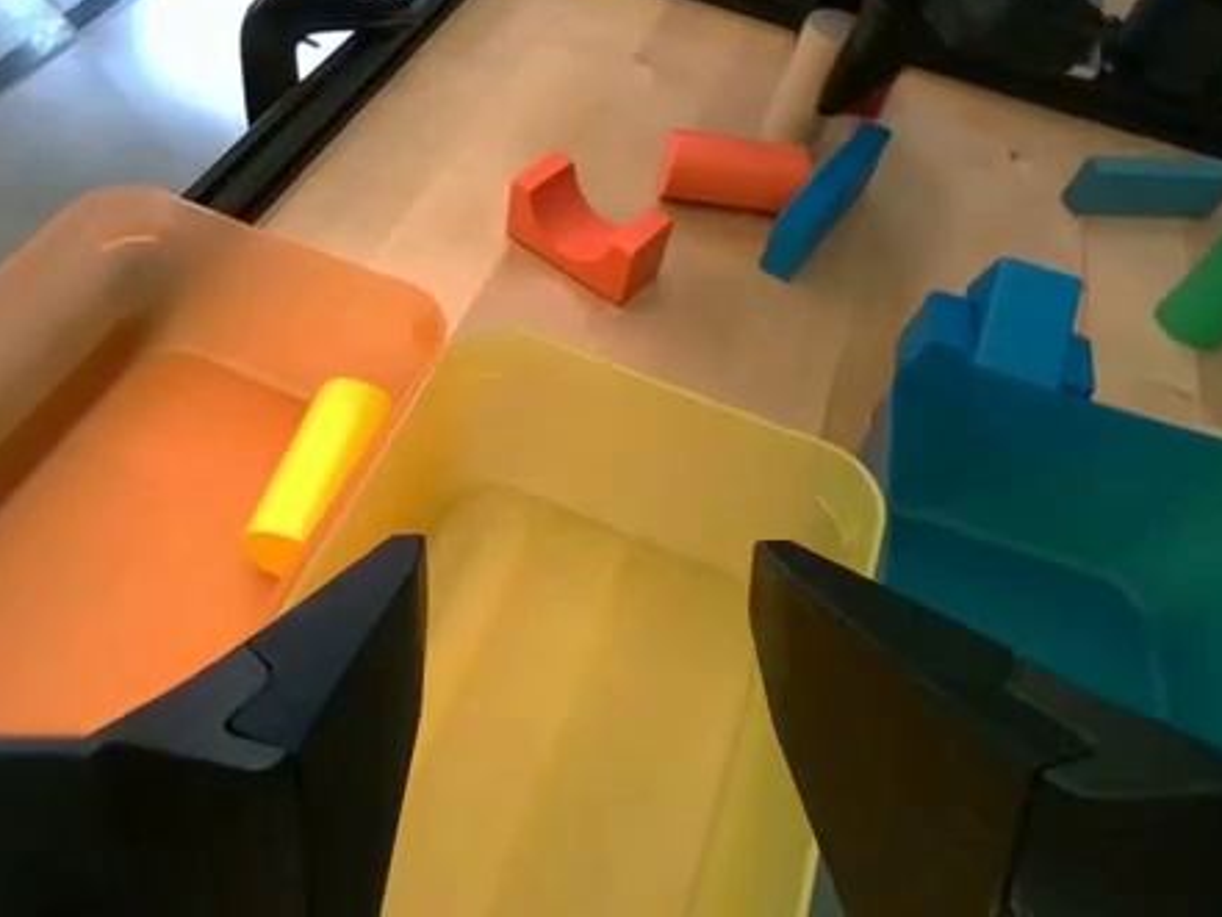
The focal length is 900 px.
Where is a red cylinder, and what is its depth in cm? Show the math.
Location: (730, 170)
Edge pixels: (667, 164), (804, 182)
Apparent size = sqrt((804 - 667)^2 + (182 - 164)^2) = 138 px
Physical size ≈ 6.0 cm
Distance from the camera = focal length * physical size / apparent size = 900 * 6.0 / 138 = 39.1 cm
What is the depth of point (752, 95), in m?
0.461
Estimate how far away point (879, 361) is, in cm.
35.7
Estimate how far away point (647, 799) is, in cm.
24.9
